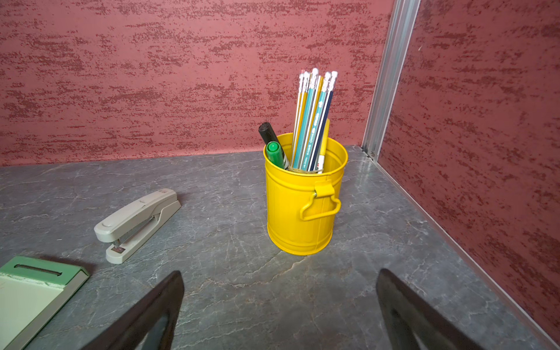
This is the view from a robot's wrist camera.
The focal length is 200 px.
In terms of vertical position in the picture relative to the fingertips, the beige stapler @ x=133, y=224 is further up.
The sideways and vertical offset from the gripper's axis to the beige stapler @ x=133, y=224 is 7.1 in left and 3.0 in down.
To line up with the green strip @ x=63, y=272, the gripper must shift left.
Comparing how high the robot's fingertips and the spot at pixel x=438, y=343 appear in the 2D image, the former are higher.
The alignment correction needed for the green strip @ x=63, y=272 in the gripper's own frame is 9.2 in left and 3.9 in down.
